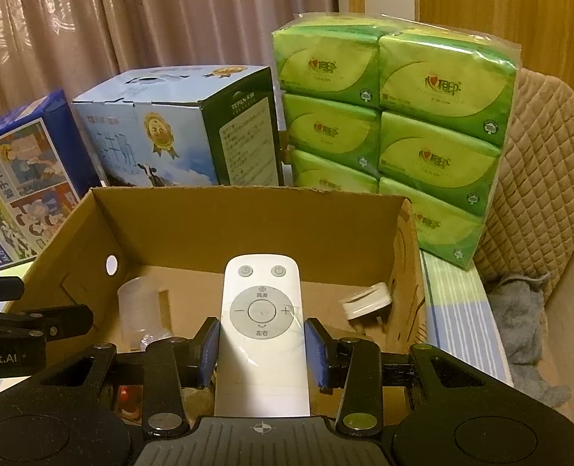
- What's the camera's distance to point (118, 177) (cm)?
- Approximately 44.3 centimeters
- Ranking point (463, 149) and point (35, 192) by distance from the camera, which comes out farther?
- Point (35, 192)
- What depth would a depth sensor at the camera report for point (114, 33) (cm)?
- Approximately 96.4 centimeters
- Say the depth of point (446, 238). [cm]
- Approximately 35.0 centimeters
- How far away from the viewer does point (270, 156) sit (cm)?
- Approximately 41.0 centimeters
- need distance point (118, 177) to point (270, 156)
[cm]
- Approximately 23.1 centimeters
- depth from camera for point (48, 192)
[cm]
- Approximately 36.4 centimeters
- Any idea how far point (463, 149) is from point (35, 192) (cm)?
- Approximately 51.4 centimeters
